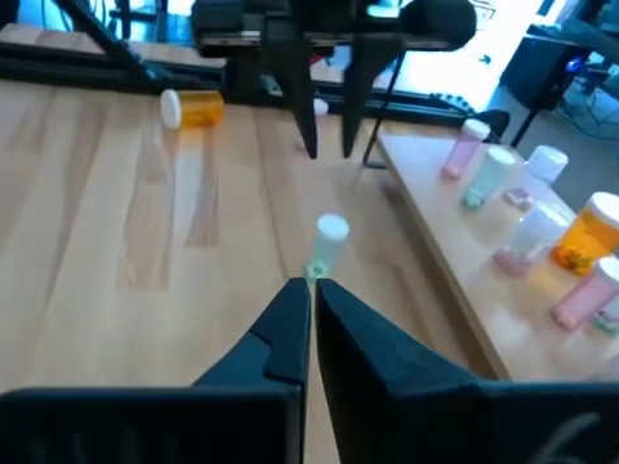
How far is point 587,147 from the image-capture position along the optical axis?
299.5 cm

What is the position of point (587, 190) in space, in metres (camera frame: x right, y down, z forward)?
(1.595, -0.241, 2.517)

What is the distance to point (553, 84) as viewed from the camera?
10.670 ft

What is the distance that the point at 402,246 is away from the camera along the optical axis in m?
0.44

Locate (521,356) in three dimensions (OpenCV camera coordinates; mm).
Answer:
(154, 91, 315)

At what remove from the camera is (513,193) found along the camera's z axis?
47.0 cm

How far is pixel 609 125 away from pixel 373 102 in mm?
3573

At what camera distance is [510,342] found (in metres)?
0.32

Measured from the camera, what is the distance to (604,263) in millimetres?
316

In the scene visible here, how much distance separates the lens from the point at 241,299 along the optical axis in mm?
345

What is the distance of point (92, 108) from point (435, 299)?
0.45 m

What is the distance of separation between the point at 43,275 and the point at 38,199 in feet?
0.31

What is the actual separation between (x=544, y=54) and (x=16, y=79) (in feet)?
11.80

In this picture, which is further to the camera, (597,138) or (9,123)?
(597,138)

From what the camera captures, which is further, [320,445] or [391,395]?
[320,445]

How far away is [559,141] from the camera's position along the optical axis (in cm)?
297.4

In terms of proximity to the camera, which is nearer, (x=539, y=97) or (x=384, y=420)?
(x=384, y=420)
